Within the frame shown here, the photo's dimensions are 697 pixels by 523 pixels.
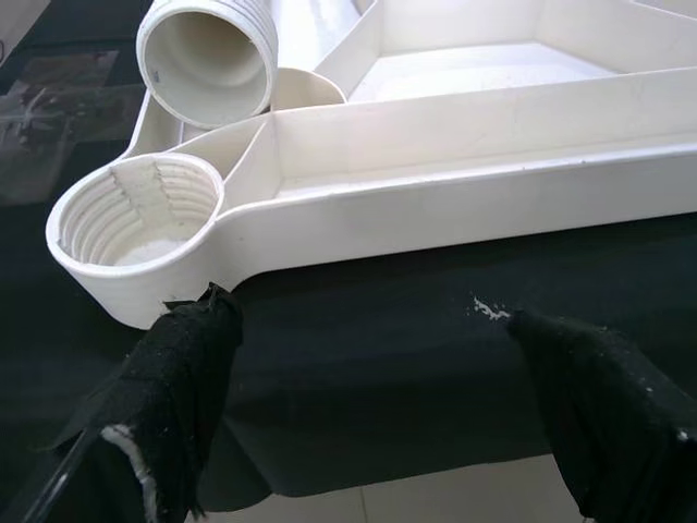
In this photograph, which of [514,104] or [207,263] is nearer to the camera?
[207,263]

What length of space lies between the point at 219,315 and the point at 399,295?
89mm

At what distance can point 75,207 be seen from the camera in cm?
15.7

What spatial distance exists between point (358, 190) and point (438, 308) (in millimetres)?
52

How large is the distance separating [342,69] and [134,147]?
0.437ft

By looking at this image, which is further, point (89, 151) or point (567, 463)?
point (89, 151)

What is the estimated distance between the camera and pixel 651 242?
18.1 centimetres

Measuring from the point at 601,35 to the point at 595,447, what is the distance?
0.309 metres

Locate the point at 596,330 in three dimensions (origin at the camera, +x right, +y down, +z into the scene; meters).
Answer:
(0.044, 0.012, 0.081)

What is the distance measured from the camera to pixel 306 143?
8.27 inches

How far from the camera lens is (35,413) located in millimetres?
138

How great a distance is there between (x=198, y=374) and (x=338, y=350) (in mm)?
80

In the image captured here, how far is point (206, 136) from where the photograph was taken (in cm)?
19.1

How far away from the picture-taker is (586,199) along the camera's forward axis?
6.87 inches

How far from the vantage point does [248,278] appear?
0.580 ft

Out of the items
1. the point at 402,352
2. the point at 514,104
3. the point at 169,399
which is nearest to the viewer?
the point at 169,399

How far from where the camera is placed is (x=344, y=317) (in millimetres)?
161

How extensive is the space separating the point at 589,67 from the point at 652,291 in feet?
0.658

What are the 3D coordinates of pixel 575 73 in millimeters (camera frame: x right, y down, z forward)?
(146, -125, 292)

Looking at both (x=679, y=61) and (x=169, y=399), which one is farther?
(x=679, y=61)

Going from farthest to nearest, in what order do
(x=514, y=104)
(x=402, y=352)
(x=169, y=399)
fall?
(x=514, y=104) → (x=402, y=352) → (x=169, y=399)

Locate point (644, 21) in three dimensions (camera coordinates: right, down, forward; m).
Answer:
(0.175, -0.146, 0.268)

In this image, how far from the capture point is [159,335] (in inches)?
2.98
